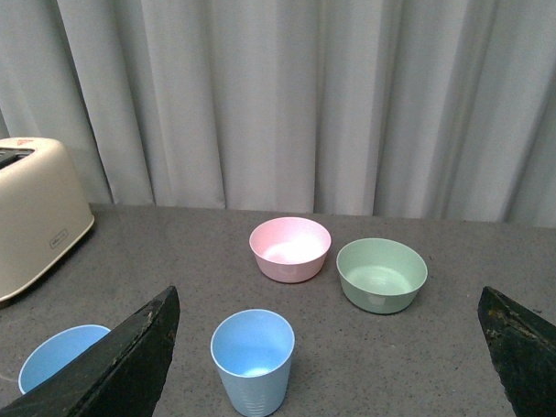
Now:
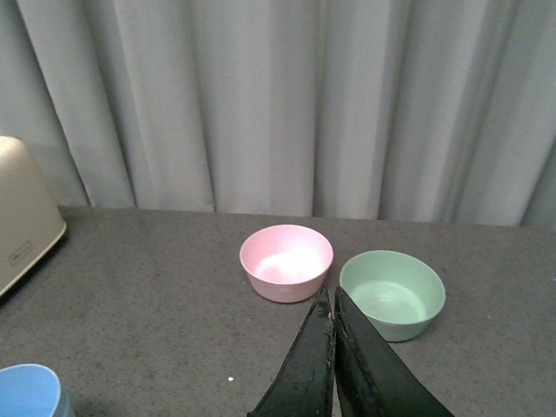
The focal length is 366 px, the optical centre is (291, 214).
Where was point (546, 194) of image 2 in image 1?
[525, 193]
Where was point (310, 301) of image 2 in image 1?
[310, 282]
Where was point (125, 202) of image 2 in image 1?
[145, 199]
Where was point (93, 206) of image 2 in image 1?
[117, 203]
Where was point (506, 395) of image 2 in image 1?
[478, 356]
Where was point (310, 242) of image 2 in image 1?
[311, 231]
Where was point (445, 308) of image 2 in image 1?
[429, 287]
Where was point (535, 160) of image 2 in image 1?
[512, 162]
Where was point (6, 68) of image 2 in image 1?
[49, 80]
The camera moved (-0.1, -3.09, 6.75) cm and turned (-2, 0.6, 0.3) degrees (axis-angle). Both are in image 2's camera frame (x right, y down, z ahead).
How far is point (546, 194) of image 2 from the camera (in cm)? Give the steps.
Match in image 1: (525, 193)
Lens distortion: small
With the camera's turn undone = (525, 193) rotated by (2, -0.6, -0.3) degrees = (520, 179)
Shift in x = 520 - 546 = -26 px
Pixels from centre = 520 - 291 = 229 px
Depth = (focal length * move right - pixels from centre * move ahead) / shift = (366 * (-0.1) - 229 * 6.75) / (-26) = (-36.6 - 1545.75) / (-26) = -1582.35 / (-26) = 60.9 cm
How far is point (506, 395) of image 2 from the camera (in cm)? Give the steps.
Match in image 1: (478, 356)
Lens distortion: small
With the camera's turn undone = (478, 356) rotated by (2, -0.6, -0.3) degrees = (472, 340)
Shift in y = 340 - 395 = -55 px
Pixels from centre = 340 - 214 = 126 px
Depth = (focal length * move down - pixels from centre * move ahead) / shift = (366 * (-3.09) - 126 * 6.75) / (-55) = (-1130.94 - 850.5) / (-55) = -1981.44 / (-55) = 36.0 cm
